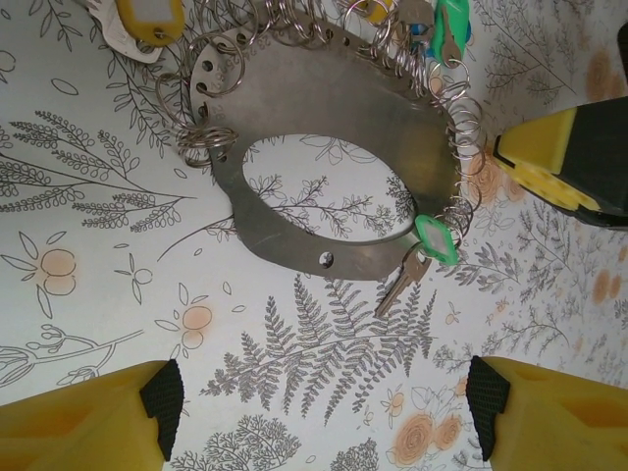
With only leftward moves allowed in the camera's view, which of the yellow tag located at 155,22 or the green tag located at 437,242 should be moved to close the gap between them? The green tag.
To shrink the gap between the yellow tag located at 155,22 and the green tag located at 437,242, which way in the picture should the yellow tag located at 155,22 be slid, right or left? Right.
